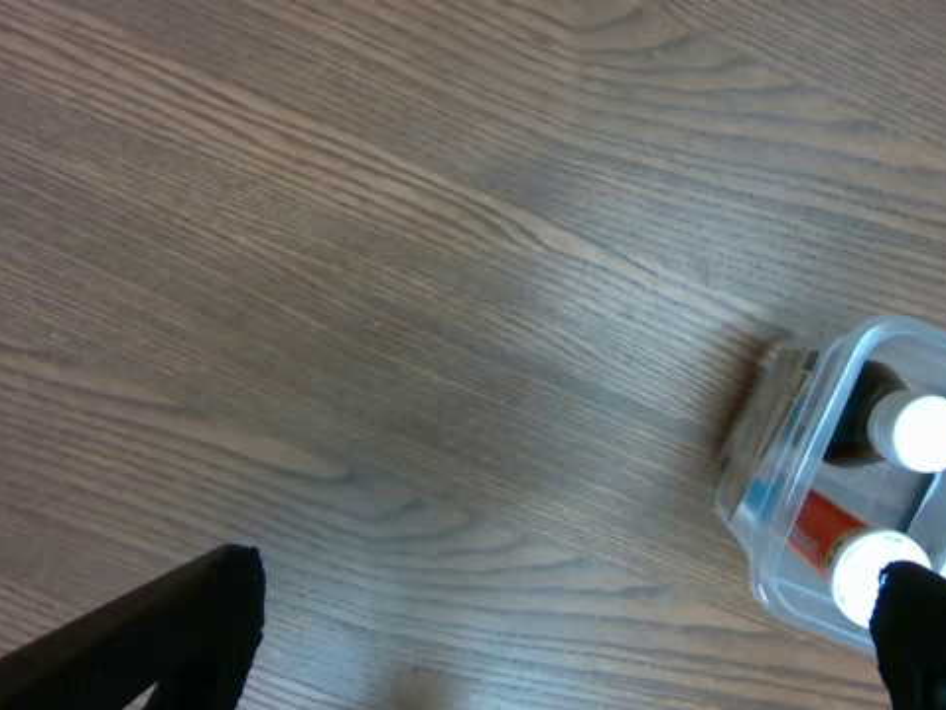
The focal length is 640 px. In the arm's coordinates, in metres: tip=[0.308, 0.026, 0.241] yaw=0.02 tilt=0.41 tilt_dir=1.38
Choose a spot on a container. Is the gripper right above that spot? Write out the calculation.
Container: pixel (915, 503)
Going straight down, the gripper lands at: (522, 394)
Offset right in the image: about 0.226 m
Offset up in the image: about -0.064 m
Image right, in the arm's axes = (cos(yaw), sin(yaw)) = (cos(0.02), sin(0.02)) = (1.000, 0.020)
Image up, in the arm's axes = (-sin(yaw), cos(yaw)) = (-0.020, 1.000)
Move = offset right * image right + offset up * image up = 0.226 * (1.000, 0.020) + (-0.064) * (-0.020, 1.000) = (0.227, -0.059) m
New position = tip + move = (0.308, 0.026) + (0.227, -0.059) = (0.535, -0.033) m
Length of the move = sqrt(0.227^2 + (-0.059)^2) = 0.235 m
Lined up (within 0.02 m)? 0.235 >= 0.02, so no
